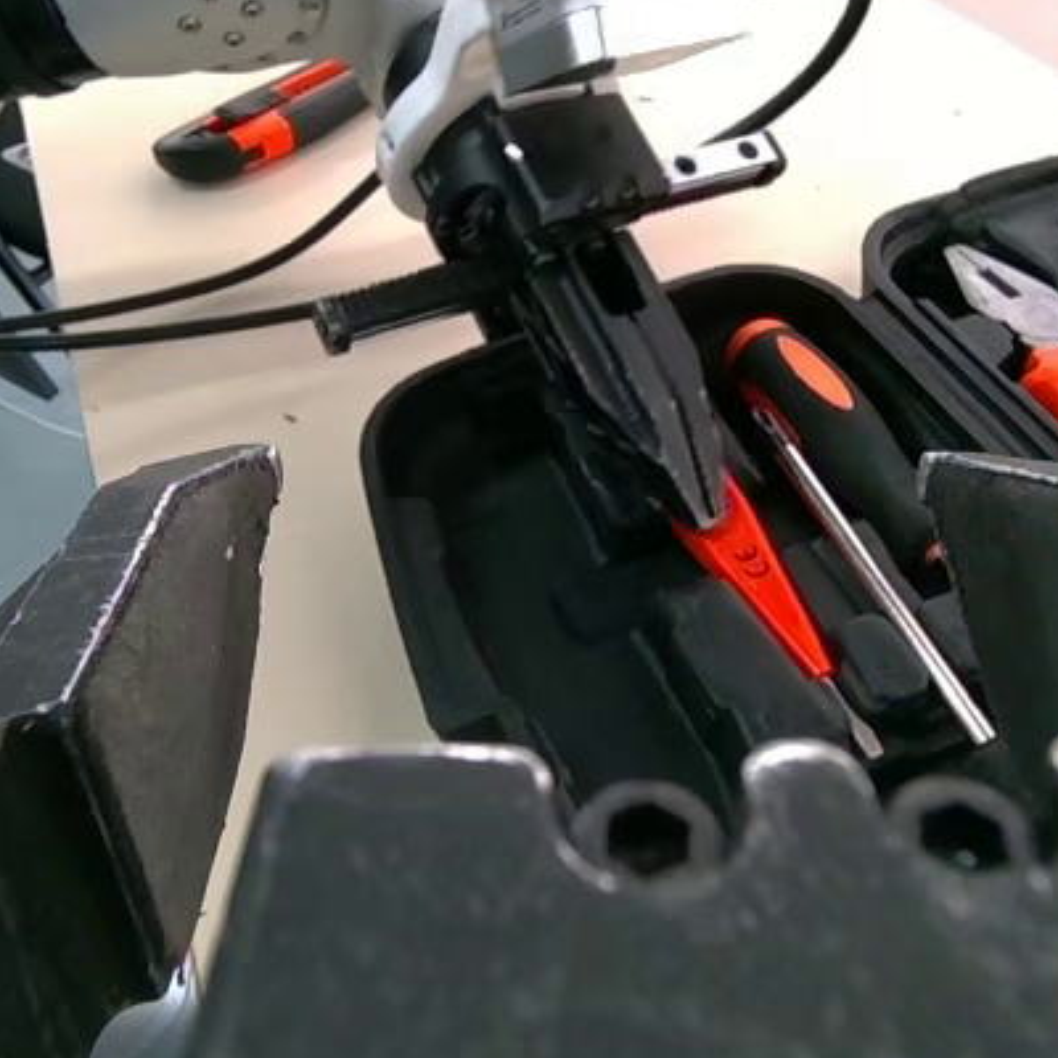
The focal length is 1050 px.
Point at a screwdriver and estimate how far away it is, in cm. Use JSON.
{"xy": [784, 374], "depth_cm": 26.3}
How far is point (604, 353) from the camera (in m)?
0.234
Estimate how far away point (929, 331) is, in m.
0.265
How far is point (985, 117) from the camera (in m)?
0.393
